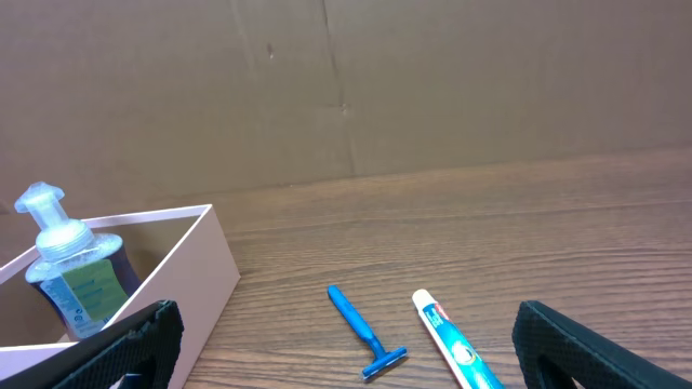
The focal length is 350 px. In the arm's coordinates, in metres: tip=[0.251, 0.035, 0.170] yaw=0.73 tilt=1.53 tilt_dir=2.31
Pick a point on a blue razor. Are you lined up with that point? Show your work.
Blue razor: pixel (385, 358)
Where the gripper would land if lowered straight down: below the picture
Gap right in the picture ≈ 0.004 m
Gap up in the picture ≈ 0.124 m
Picture right, in the arm's axes = (cos(yaw), sin(yaw)) = (cos(0.73), sin(0.73)) = (0.745, 0.667)
Picture up, in the arm's axes = (-sin(yaw), cos(yaw)) = (-0.667, 0.745)
Move = gap right × picture right + gap up × picture up = 0.004 × (0.745, 0.667) + 0.124 × (-0.667, 0.745) = (-0.080, 0.095) m
Target = tip + move = (0.251, 0.035) + (-0.080, 0.095) = (0.171, 0.130) m
Distance to move = √((-0.080)² + 0.095²) = 0.124 m
Lined up (within 0.02 m)? 0.124 ≥ 0.02, so no
